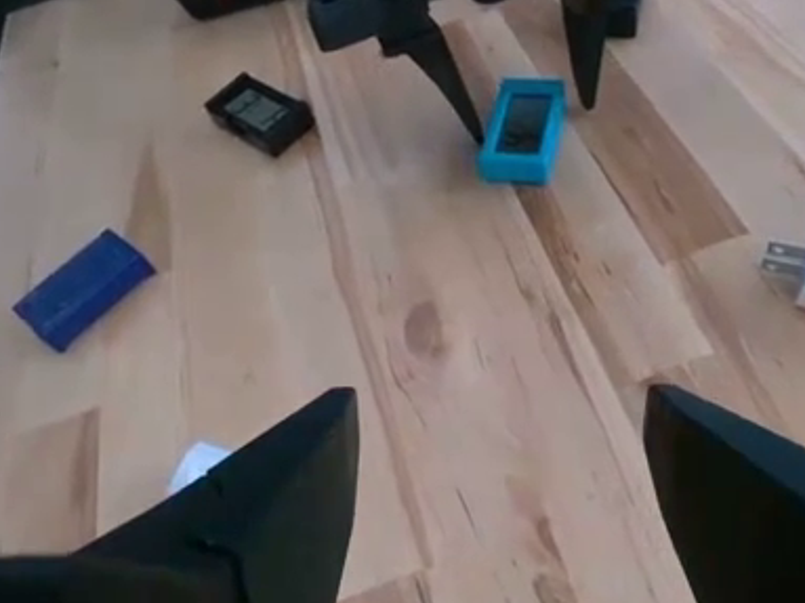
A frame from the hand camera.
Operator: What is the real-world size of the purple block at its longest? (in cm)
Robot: About 6.2 centimetres.
